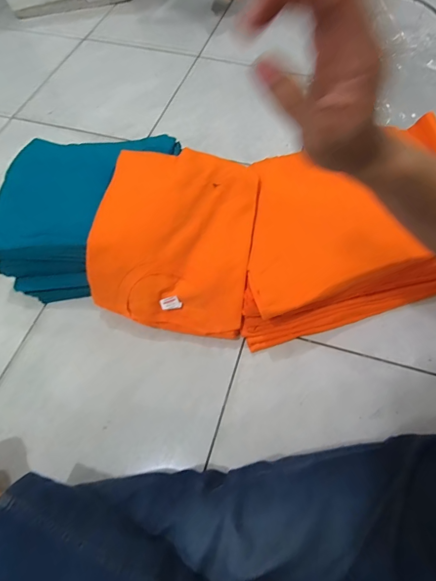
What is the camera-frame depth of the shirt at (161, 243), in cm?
62.2
